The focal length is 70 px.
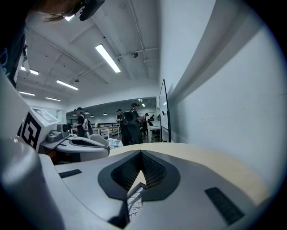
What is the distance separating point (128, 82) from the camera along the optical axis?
3.498m

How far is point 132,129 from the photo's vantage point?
95.3 cm

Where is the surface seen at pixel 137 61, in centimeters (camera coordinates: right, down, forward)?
(-20.7, -215.1, 228.3)

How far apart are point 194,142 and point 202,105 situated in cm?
50.2

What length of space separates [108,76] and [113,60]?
6.177 feet

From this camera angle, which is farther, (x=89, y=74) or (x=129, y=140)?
(x=89, y=74)

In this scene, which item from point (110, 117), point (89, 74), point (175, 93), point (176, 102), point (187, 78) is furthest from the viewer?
point (110, 117)

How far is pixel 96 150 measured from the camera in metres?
0.104

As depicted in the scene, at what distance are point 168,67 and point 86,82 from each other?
476.4 cm

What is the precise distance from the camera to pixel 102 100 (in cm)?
372.2

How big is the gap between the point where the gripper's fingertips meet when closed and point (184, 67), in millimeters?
842

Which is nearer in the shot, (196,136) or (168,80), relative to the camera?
(196,136)

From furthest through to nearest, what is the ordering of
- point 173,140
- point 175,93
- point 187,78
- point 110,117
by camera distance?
point 110,117
point 173,140
point 175,93
point 187,78

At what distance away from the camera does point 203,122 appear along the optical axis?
563 millimetres

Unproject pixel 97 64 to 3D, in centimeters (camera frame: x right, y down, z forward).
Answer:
(-196.3, -219.7, 216.2)

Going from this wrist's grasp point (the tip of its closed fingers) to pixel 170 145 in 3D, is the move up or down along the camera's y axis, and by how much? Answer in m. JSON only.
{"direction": "down", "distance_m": 0.267}

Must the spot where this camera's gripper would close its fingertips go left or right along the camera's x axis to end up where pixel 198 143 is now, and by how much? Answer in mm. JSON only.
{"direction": "right", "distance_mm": 684}

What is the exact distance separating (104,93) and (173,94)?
397.4 cm

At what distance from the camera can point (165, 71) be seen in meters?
1.391

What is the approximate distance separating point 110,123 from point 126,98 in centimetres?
238.7

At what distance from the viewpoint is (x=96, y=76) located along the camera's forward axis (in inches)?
109.22

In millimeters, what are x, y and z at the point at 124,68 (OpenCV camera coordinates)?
(-806, -2153, 2648)

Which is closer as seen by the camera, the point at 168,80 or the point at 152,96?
the point at 168,80

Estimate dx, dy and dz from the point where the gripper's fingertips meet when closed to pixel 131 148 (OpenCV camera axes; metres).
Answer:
(-0.110, 0.286, 0.540)

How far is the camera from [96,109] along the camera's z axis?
4826 mm

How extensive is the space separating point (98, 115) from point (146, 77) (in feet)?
14.624

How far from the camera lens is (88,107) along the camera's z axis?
392.5 cm
